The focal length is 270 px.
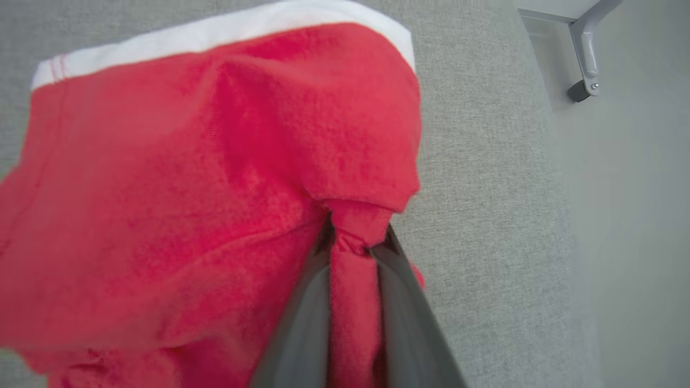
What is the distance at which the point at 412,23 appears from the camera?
190 millimetres

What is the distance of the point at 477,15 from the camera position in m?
0.182

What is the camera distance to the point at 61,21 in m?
0.132

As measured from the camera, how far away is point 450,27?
18.2 cm

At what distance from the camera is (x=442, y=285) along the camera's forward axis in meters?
0.156

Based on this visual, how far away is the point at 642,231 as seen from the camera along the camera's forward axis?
2.024 feet

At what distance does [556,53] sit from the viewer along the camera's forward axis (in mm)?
667

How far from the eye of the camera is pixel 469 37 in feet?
0.582

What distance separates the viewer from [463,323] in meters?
0.151
